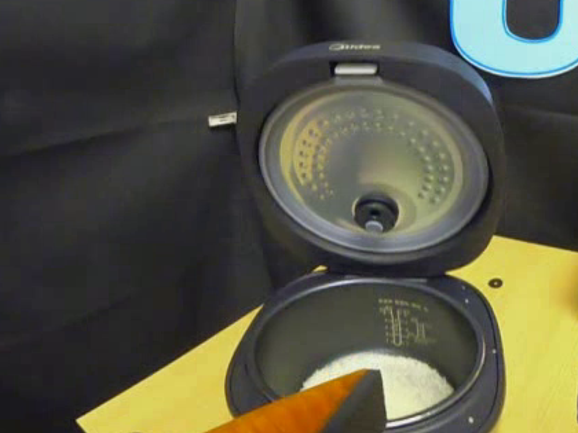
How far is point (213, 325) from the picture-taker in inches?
43.73

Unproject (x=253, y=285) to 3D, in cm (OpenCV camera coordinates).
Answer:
(-10.3, 20.4, 117.7)

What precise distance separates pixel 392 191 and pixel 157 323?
80.2cm

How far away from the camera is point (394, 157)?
363 millimetres

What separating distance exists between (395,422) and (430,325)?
0.168 meters

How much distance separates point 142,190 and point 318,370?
2.071 feet

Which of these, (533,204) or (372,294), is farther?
(533,204)

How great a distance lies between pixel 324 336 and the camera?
454 mm

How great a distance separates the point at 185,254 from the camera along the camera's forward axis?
3.369 feet

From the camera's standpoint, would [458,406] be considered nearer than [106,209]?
Yes

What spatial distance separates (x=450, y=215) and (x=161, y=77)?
751 mm

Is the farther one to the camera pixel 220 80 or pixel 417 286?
pixel 220 80

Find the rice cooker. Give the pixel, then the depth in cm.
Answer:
(449, 428), 26.4 cm

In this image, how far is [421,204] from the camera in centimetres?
38.6

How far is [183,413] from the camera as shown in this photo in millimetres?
492

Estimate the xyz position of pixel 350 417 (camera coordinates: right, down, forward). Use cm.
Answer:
(1.2, 6.7, 11.9)

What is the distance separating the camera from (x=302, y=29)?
937 mm

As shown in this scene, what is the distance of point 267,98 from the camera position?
0.344 m
